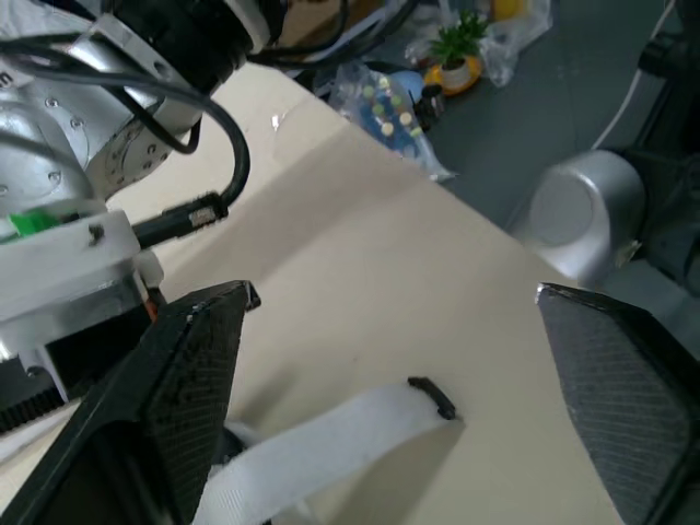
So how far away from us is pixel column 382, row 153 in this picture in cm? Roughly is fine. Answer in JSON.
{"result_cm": 29}
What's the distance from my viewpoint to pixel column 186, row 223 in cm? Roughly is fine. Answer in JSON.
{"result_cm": 18}
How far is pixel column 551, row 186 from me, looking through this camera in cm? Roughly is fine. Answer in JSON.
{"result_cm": 38}
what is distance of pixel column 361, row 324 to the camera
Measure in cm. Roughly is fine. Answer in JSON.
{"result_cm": 22}
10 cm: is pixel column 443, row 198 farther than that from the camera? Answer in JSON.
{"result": true}
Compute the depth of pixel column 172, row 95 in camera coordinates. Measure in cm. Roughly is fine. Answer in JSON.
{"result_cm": 18}
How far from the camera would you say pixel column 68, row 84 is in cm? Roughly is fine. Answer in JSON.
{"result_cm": 17}
